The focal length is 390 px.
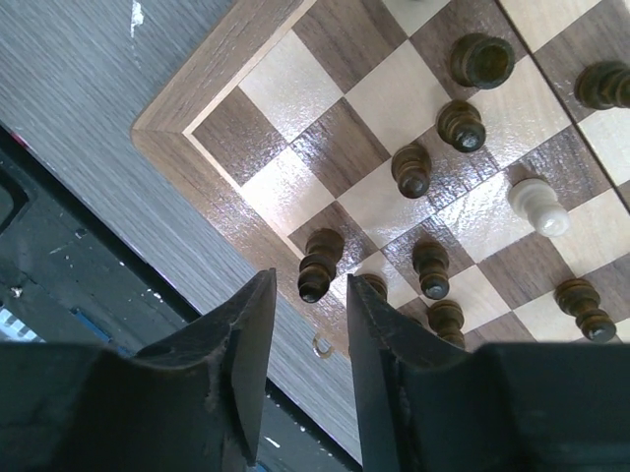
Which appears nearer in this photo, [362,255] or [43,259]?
[362,255]

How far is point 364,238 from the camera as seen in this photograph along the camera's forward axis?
17.2 cm

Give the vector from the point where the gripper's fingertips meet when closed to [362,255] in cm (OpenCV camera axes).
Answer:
(2.4, -0.9, 2.7)

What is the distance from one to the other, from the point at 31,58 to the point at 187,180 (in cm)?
10.2

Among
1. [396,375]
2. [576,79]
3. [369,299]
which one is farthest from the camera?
[576,79]

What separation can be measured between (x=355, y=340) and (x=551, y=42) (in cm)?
11.9

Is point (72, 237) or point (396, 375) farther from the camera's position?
point (72, 237)

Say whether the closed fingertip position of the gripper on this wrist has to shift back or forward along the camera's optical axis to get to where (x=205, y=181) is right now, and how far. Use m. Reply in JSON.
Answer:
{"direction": "forward", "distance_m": 0.024}

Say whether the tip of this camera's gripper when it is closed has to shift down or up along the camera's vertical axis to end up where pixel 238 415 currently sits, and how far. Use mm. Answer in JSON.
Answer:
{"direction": "down", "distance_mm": 23}

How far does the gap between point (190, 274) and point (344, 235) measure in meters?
0.11

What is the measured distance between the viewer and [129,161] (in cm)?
20.2

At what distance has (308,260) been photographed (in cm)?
15.2

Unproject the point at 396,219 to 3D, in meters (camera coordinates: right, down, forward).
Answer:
(0.034, -0.007, 0.166)

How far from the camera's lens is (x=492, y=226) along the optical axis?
16.0 centimetres

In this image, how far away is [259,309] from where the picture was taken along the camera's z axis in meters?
0.12

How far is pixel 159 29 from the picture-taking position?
0.17 m

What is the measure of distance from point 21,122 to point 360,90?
0.18m

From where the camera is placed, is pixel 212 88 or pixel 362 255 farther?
pixel 362 255

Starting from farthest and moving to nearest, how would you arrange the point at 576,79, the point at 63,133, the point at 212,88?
the point at 63,133
the point at 212,88
the point at 576,79

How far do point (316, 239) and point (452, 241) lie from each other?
59 mm

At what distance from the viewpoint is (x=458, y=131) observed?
4.78 inches

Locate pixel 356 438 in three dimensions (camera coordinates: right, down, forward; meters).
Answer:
(0.028, 0.142, 0.268)

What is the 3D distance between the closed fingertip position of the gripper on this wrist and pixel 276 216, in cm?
4.0

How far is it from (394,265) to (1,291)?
255 millimetres

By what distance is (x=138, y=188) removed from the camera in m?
0.21

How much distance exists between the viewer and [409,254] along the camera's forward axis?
172 mm

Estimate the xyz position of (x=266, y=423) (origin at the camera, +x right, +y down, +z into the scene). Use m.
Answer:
(-0.036, 0.135, 0.275)
